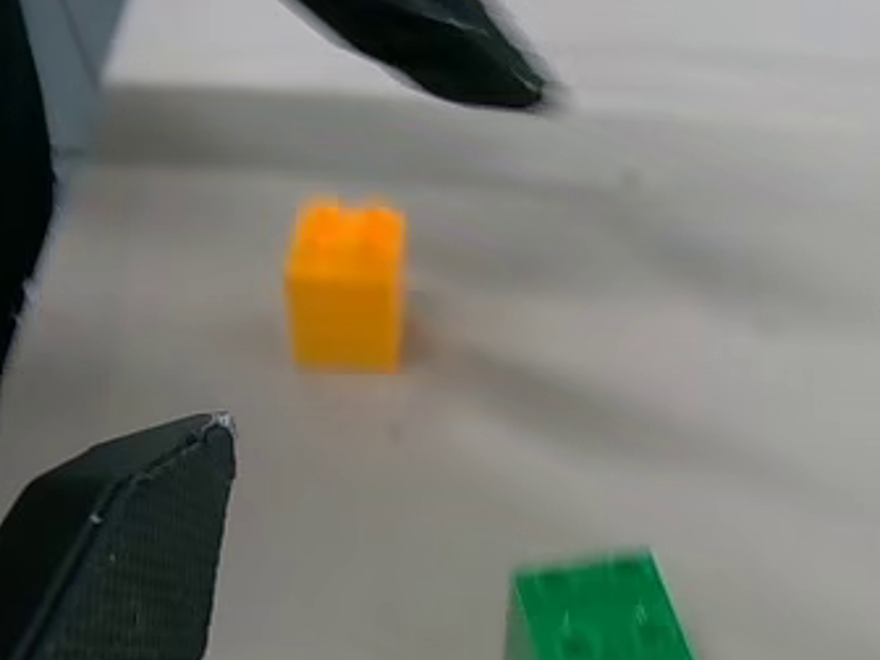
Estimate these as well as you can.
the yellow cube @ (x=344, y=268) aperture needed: 3 cm.
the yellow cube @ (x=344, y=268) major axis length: 5 cm.
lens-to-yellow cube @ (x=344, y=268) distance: 27 cm.
